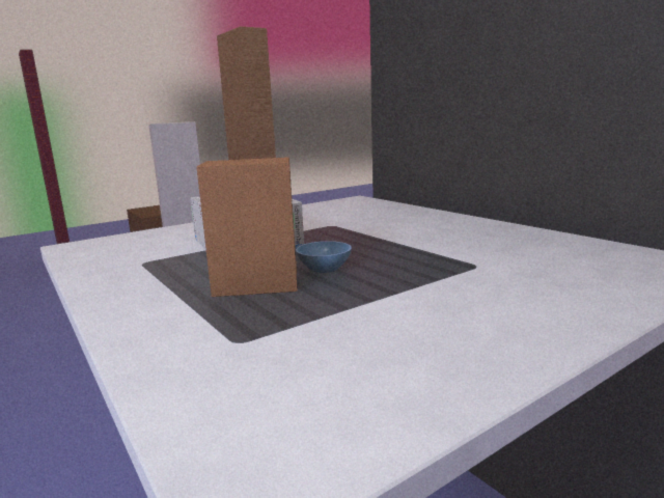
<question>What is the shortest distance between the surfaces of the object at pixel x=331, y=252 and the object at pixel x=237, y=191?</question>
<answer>0.007 m</answer>
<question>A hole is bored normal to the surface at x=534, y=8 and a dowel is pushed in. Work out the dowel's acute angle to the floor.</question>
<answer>0 degrees</answer>
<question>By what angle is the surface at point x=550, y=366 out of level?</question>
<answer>0 degrees</answer>
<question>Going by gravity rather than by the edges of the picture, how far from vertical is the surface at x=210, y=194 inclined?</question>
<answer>0 degrees</answer>
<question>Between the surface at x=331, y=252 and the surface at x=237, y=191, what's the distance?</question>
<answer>0.211 m</answer>
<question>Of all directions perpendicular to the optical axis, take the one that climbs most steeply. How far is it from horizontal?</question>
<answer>74 degrees</answer>
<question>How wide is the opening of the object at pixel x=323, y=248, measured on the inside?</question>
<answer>0.078 m</answer>
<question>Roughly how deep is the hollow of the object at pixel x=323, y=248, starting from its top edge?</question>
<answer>0.027 m</answer>
